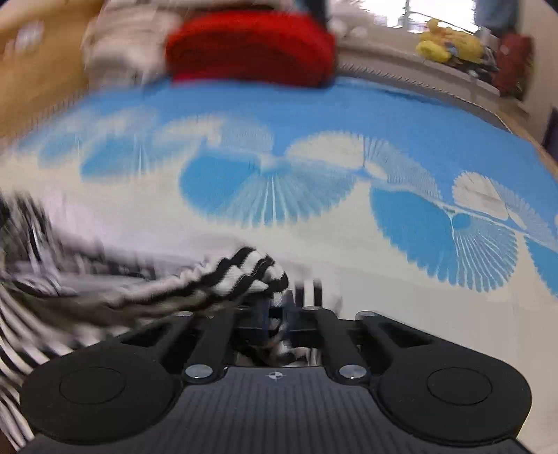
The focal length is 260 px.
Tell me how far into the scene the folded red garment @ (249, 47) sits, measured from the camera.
26.2 in, roughly.
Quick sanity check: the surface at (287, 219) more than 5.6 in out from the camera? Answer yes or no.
Yes
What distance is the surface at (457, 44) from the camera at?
Maybe 30.6 in.
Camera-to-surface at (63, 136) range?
Depth: 23.4 in.
